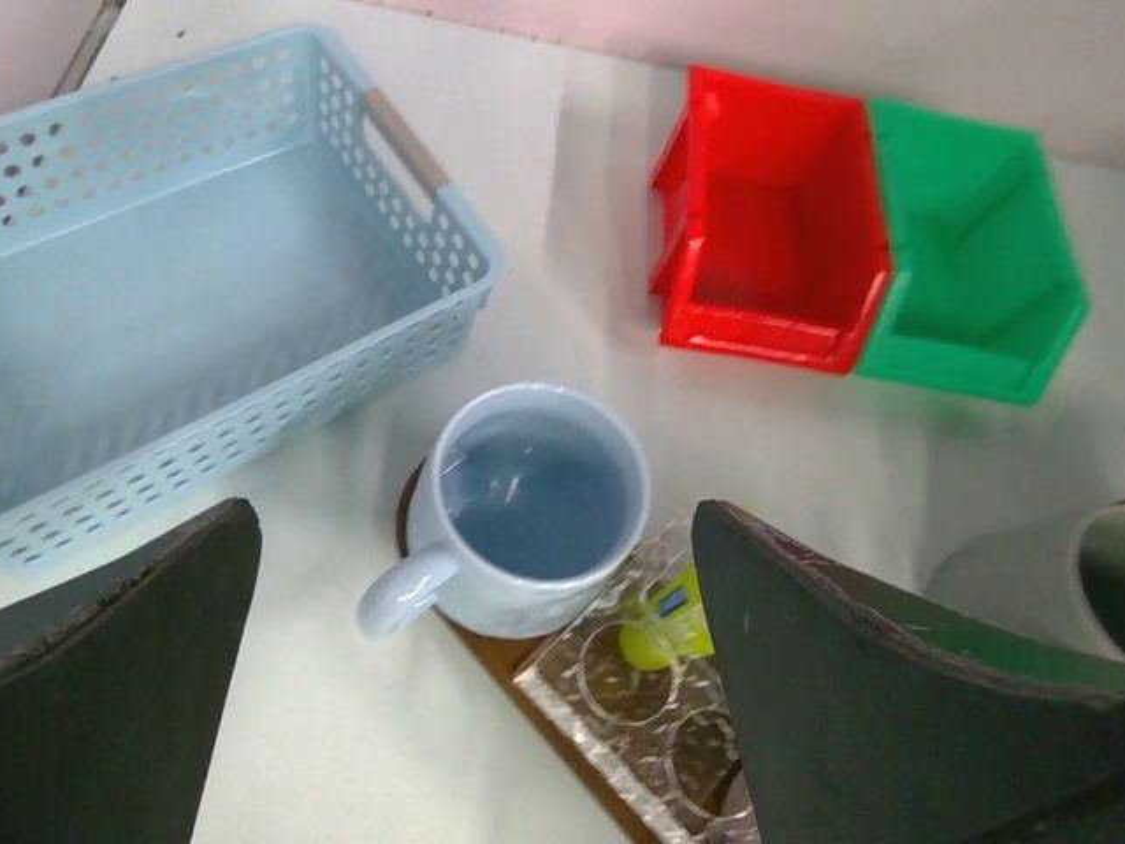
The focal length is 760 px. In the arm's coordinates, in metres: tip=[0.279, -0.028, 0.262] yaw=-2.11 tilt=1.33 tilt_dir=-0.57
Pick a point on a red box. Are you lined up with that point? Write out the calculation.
Red box: pixel (774, 264)
Spot straight below the gripper: (414, 687)
Error right in the image ≈ 0.235 m
Error up in the image ≈ 0.278 m
Image right, in the arm's axes = (cos(yaw), sin(yaw)) = (cos(-2.11), sin(-2.11)) = (-0.513, -0.858)
Image up, in the arm's axes = (-sin(yaw), cos(yaw)) = (0.858, -0.513)
Move = error right × image right + error up × image up = 0.235 × (-0.513, -0.858) + 0.278 × (0.858, -0.513) = (0.118, -0.344) m
New position = tip + move = (0.279, -0.028) + (0.118, -0.344) = (0.397, -0.372) m
Length of the move = √(0.118² + (-0.344)²) = 0.364 m
Lined up (within 0.02 m)? 0.364 ≥ 0.02, so no
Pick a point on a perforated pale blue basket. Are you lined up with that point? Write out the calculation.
Perforated pale blue basket: pixel (137, 273)
Spot straight below the gripper: (414, 687)
Error right in the image ≈ -0.174 m
Error up in the image ≈ 0.231 m
Image right, in the arm's axes = (cos(yaw), sin(yaw)) = (cos(-2.11), sin(-2.11)) = (-0.513, -0.858)
Image up, in the arm's axes = (-sin(yaw), cos(yaw)) = (0.858, -0.513)
Move = error right × image right + error up × image up = -0.174 × (-0.513, -0.858) + 0.231 × (0.858, -0.513) = (0.287, 0.031) m
New position = tip + move = (0.279, -0.028) + (0.287, 0.031) = (0.566, 0.003) m
Length of the move = √(0.287² + 0.031²) = 0.289 m
Lined up (within 0.02 m)? 0.289 ≥ 0.02, so no
